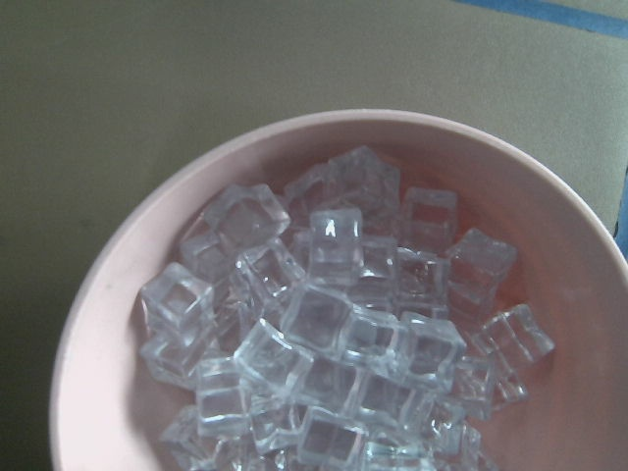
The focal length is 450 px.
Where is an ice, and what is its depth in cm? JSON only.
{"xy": [428, 210], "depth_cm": 19.3}
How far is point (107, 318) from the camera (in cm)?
15.9
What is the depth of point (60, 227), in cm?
23.5
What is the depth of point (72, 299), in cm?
23.7
